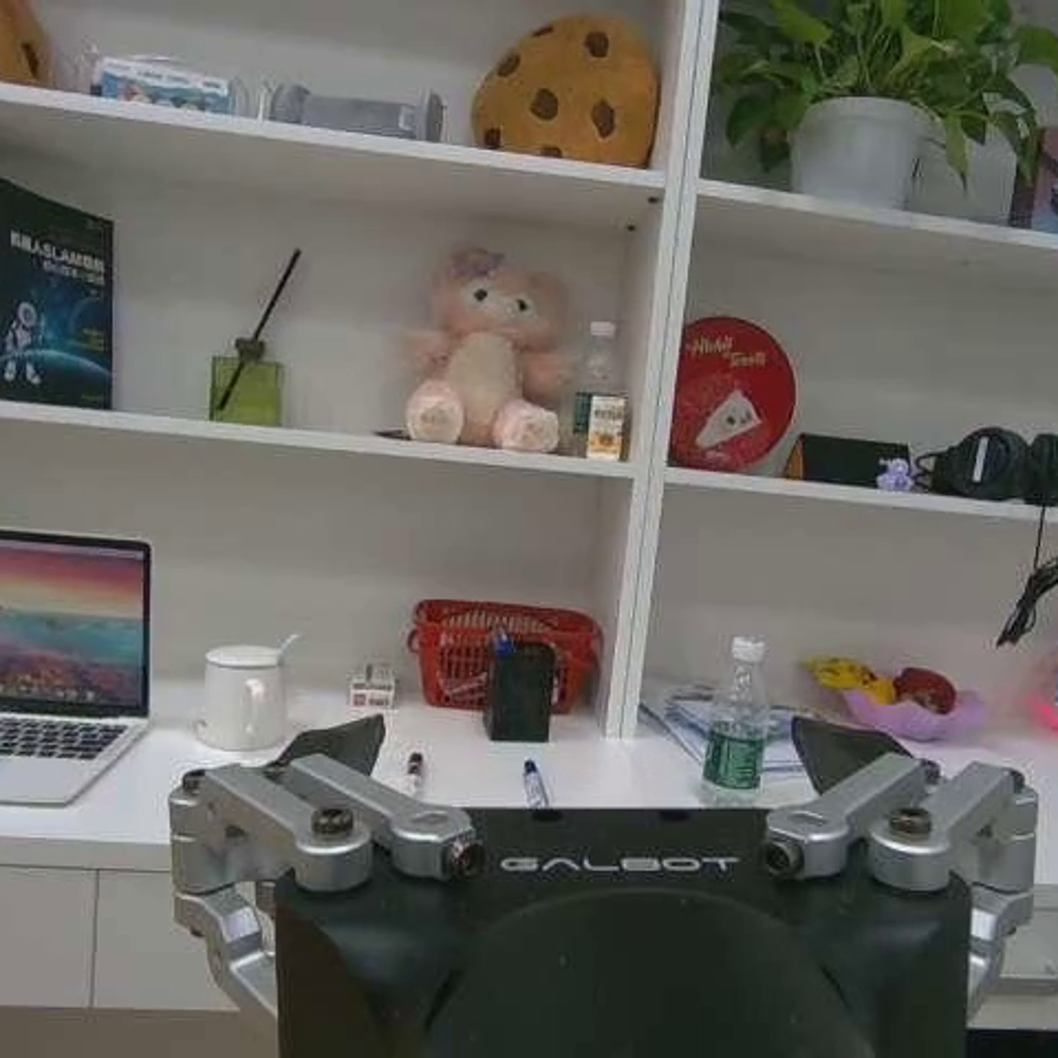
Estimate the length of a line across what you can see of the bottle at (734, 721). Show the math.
True size ≈ 5.5 cm
Opposite edges: (713, 719), (765, 726)
Size in pixels = √((765 - 713)² + (726 - 719)²) = 52 px
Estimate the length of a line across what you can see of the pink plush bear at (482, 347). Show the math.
True size ≈ 21.0 cm
Opposite edges: (410, 340), (566, 356)
Size in pixels = √((566 - 410)² + (356 - 340)²) = 157 px
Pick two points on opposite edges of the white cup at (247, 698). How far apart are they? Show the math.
True size ≈ 8.1 cm
Opposite edges: (206, 698), (285, 698)
Size in pixels = 285 - 206 = 79 px
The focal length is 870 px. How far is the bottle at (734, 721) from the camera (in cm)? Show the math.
Depth = focal length · true size / size in pixels = 870 · 5.5 / 52 = 92.0 cm
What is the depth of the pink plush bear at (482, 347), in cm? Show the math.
Depth = focal length · true size / size in pixels = 870 · 21.0 / 157 = 116.4 cm
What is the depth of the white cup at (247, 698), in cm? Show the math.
Depth = focal length · true size / size in pixels = 870 · 8.1 / 79 = 89.2 cm
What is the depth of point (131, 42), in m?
1.070
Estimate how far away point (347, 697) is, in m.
1.145
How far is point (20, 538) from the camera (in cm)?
89.1
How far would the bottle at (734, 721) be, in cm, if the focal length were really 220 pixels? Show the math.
Depth = focal length · true size / size in pixels = 220 · 5.5 / 52 = 23.3 cm
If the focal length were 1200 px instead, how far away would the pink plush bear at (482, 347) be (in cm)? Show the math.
Depth = focal length · true size / size in pixels = 1200 · 21.0 / 157 = 160.5 cm
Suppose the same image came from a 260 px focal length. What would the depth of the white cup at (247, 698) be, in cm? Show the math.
Depth = focal length · true size / size in pixels = 260 · 8.1 / 79 = 26.7 cm
